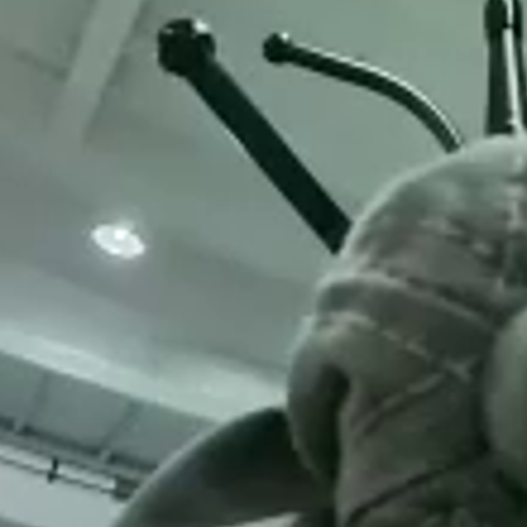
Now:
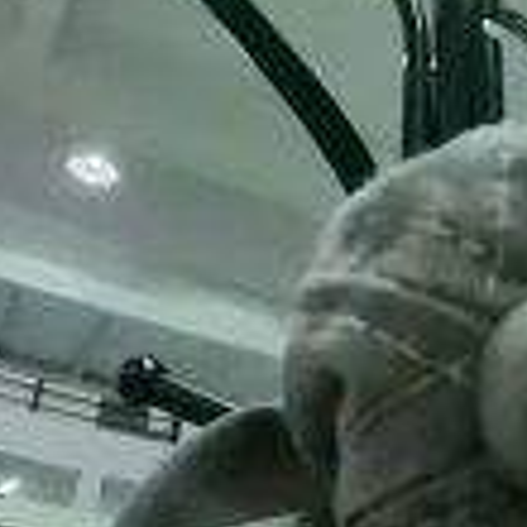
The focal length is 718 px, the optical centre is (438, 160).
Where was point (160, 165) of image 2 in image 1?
[185, 243]
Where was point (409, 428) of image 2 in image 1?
on the gripper
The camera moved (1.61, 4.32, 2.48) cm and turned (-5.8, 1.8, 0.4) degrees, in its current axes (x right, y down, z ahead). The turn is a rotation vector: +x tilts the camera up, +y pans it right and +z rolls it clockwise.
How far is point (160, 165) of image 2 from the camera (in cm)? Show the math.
Same point in image 1: (185, 243)
Lens distortion: too large to triangulate
Depth ≈ 232.7 cm
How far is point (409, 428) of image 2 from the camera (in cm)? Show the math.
Same point in image 1: it moves with the camera, so can't triangulate
Depth ≈ 7.5 cm
